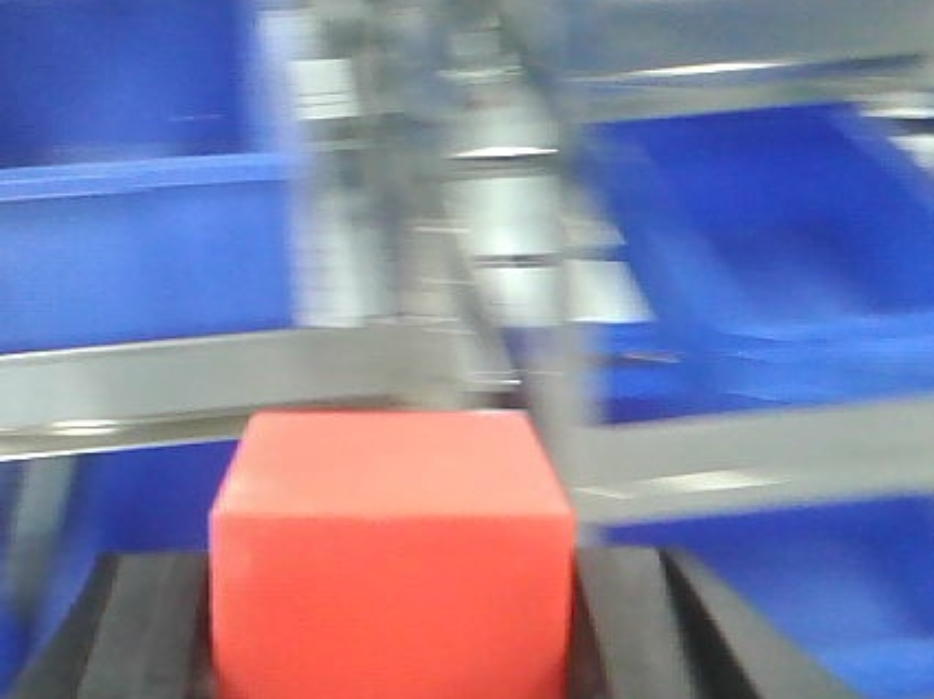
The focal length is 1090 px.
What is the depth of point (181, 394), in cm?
88.0
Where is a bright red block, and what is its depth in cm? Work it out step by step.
Pixel: (392, 620)
Opposite edges: (212, 622), (570, 622)
Size in pixels = 570 − 212 = 358 px
Physical size ≈ 3.4 cm
Depth = focal length × physical size / size in pixels = 1090 × 3.4 / 358 = 10.4 cm
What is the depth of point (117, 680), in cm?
9.0
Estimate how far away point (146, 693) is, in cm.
8.9
